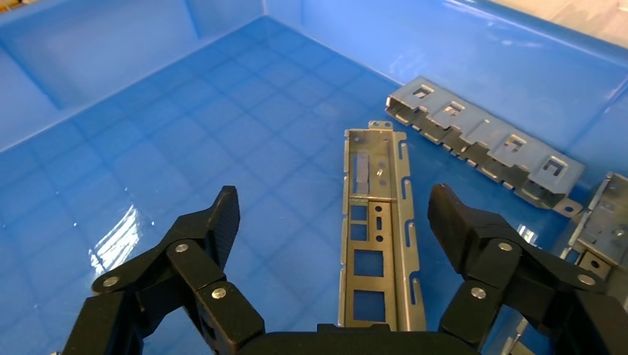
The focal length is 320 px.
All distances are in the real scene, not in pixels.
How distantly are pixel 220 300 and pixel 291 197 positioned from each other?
0.489 ft

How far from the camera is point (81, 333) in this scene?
7.8 centimetres

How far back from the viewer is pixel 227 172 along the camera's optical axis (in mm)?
251

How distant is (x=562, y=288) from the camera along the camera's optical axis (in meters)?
0.10

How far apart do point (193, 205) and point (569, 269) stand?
21.7cm

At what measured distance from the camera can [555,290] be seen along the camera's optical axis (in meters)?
0.10

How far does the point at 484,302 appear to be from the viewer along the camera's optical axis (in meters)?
0.09

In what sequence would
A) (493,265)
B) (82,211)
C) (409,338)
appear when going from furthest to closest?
(82,211)
(493,265)
(409,338)

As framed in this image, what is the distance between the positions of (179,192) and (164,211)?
18 mm

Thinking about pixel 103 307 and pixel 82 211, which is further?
pixel 82 211

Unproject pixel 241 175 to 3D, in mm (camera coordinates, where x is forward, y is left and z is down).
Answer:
(249, 57, -4)

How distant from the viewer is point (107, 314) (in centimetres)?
8.3

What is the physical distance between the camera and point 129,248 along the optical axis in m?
0.22

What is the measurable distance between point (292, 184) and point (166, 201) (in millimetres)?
95

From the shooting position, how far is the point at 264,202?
23.3 cm

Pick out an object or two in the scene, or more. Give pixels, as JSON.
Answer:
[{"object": "grey channel", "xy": [378, 244]}]

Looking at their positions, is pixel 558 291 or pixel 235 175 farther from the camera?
pixel 235 175

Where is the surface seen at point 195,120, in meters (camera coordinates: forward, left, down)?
(0.287, 0.107, -0.055)
